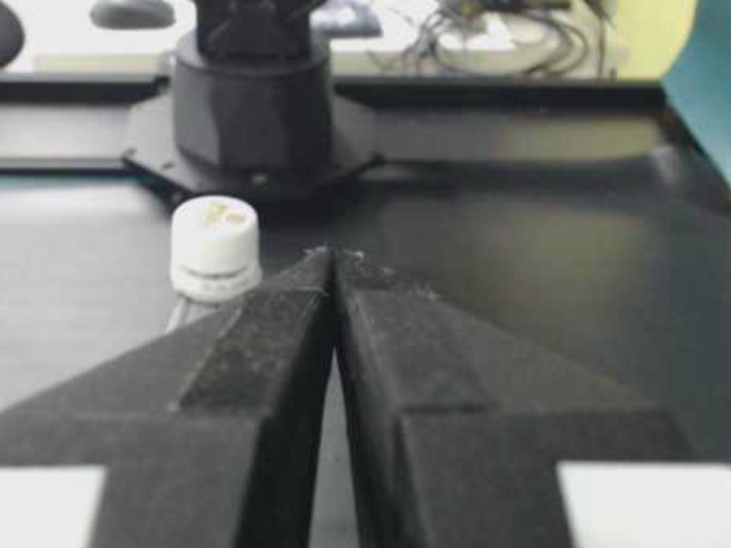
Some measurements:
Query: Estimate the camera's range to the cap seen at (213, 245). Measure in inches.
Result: 14.5 inches
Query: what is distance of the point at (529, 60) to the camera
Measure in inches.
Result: 44.2 inches
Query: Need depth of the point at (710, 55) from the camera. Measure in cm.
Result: 90.1 centimetres
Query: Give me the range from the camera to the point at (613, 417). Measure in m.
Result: 0.077 metres
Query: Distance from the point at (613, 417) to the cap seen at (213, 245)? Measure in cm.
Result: 30.2 centimetres
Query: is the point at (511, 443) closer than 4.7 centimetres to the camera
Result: no
